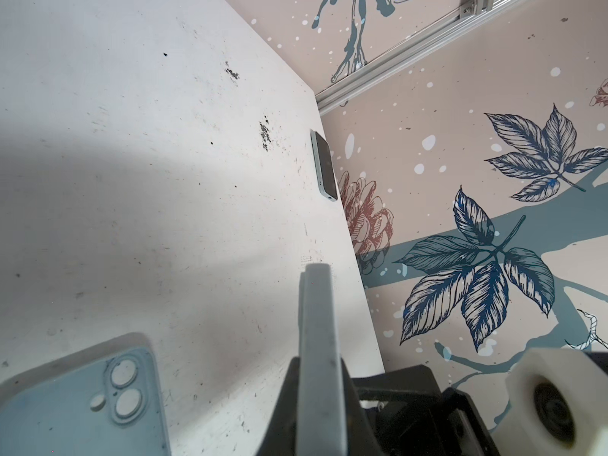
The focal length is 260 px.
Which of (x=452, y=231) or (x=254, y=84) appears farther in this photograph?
(x=452, y=231)

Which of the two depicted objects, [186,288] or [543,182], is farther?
[543,182]

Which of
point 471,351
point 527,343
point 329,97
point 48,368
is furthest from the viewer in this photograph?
point 329,97

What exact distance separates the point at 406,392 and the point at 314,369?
0.115m

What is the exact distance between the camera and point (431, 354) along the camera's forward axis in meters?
0.596

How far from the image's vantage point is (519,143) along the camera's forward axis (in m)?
0.505

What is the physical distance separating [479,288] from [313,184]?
0.417 metres

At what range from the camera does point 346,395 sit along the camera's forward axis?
0.240ft

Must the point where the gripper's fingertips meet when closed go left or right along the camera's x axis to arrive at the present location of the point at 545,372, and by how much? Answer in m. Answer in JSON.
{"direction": "right", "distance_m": 0.096}

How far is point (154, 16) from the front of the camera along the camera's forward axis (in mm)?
282

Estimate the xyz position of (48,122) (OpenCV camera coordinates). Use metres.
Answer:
(-0.171, -0.066, 0.179)

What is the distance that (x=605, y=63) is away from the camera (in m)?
0.441

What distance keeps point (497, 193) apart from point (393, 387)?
1.773ft

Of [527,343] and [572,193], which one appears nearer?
[572,193]

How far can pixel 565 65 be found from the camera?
0.470m

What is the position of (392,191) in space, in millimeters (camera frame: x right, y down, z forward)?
(227, -88, 642)

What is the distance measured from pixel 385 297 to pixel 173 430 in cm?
55.1

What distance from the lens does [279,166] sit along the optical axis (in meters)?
0.427

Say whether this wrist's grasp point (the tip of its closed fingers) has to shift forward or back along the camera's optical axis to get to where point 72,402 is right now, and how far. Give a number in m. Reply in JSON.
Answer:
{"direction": "forward", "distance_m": 0.059}

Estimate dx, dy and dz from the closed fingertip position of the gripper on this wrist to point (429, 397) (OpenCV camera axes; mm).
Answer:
(72, 45, 56)

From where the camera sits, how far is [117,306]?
0.608ft

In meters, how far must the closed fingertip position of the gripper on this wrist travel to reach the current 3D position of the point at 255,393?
0.208

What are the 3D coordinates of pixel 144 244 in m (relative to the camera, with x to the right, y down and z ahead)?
(-0.127, 0.012, 0.211)

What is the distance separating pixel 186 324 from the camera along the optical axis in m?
0.224

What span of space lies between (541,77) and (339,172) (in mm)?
465

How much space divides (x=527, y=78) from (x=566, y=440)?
0.656 m

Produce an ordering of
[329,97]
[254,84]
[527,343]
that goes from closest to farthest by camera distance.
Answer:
[254,84], [527,343], [329,97]
